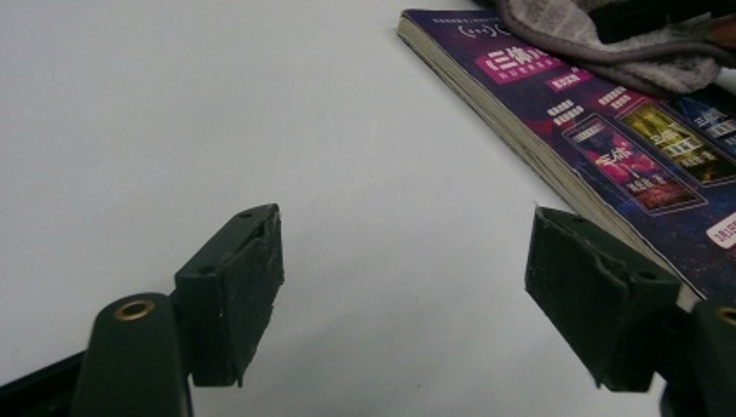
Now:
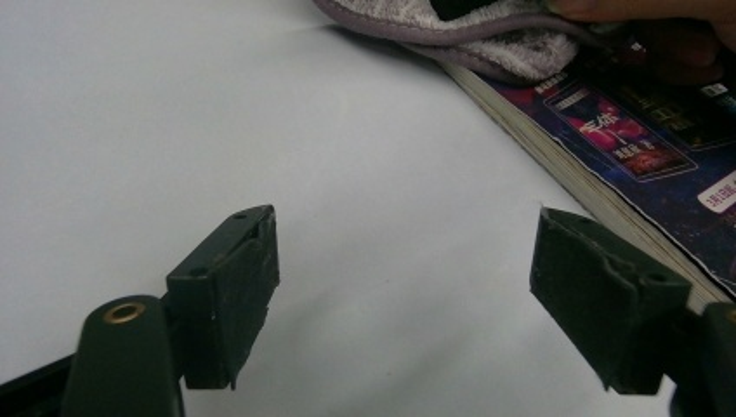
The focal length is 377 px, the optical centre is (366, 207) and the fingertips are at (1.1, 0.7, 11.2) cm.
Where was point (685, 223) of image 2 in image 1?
[692, 257]
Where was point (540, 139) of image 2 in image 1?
[559, 170]
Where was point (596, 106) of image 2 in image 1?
[610, 141]
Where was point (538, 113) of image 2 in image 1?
[558, 144]
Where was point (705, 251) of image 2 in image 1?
[710, 286]
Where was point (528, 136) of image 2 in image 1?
[548, 166]
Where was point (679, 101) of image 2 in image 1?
[690, 139]
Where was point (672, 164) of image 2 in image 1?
[683, 199]
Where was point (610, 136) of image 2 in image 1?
[623, 169]
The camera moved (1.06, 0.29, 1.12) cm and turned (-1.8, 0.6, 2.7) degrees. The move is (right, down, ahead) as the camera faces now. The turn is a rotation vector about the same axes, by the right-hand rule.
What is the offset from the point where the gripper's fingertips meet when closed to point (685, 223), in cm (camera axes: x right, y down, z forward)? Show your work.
In image 1: (692, 257)
Lens distortion: small
With the camera's turn undone = (692, 257) rotated by (1.8, -0.6, -2.7) degrees = (686, 229)
Parallax in y = 229 - 223 = 6 px, too small to triangulate
Depth: about 14.4 cm
Right of the camera = (x - centre x) * depth / focal length = (685 - 366) * 14.4 / 377 = 12.2 cm
Down from the camera = (y - centre y) * depth / focal length = (223 - 207) * 14.4 / 377 = 0.6 cm
Offset = (right, down, depth) - fingertips = (12.2, 0.6, 14.4) - (1.1, 0.7, 11.2) = (11.1, -0.1, 3.2) cm
Is that point where the fingertips would close? no
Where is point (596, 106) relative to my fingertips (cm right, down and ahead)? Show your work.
In image 1: (610, 141)
Lens distortion: small
With the camera's turn undone = (610, 141) rotated by (1.8, -0.6, -2.7) degrees = (602, 118)
Parallax in y = 118 - 106 = 12 px
Pixels from centre = 118 - 207 = -89 px
Depth = (focal length * move down - pixels from centre * move ahead) / parallax = (377 * 0.29 - (-89) * 1.12) / 12 = (109.33 - (-99.68)) / 12 = 209.01 / 12 = 17.4 cm
Right of the camera = (x - centre x) * depth / focal length = (596 - 366) * 17.4 / 377 = 10.6 cm
Down from the camera = (y - centre y) * depth / focal length = (106 - 207) * 17.4 / 377 = -4.7 cm
Offset = (right, down, depth) - fingertips = (10.6, -4.7, 17.4) - (1.1, 0.7, 11.2) = (9.5, -5.4, 6.2) cm
Is that point where the fingertips would close? no
